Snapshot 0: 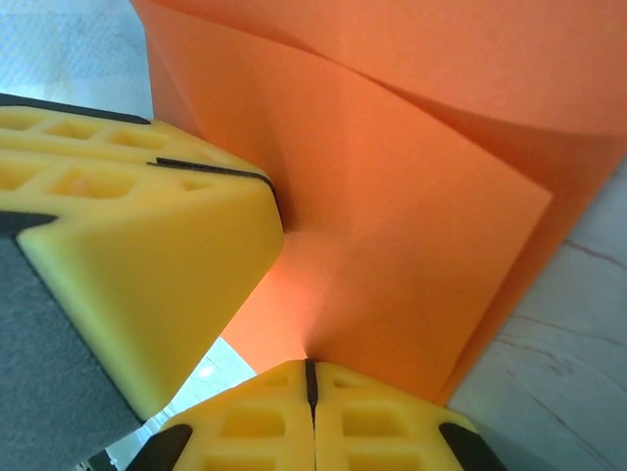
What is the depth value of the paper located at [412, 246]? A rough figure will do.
About 2 inches
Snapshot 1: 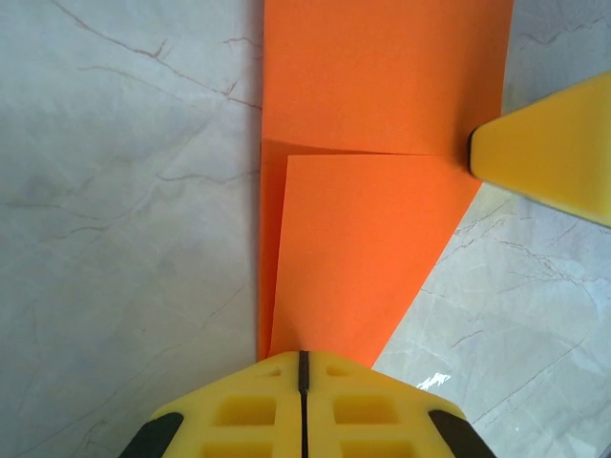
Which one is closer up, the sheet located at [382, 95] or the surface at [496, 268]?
The sheet located at [382, 95]
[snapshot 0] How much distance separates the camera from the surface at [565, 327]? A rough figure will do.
About 2 inches
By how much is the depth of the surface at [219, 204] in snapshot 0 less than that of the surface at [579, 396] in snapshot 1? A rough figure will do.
6 inches
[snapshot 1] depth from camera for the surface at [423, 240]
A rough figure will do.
About 4 inches
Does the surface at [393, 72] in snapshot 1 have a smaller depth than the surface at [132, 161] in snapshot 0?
No
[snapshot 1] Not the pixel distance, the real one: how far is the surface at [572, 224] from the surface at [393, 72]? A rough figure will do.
About 5 inches
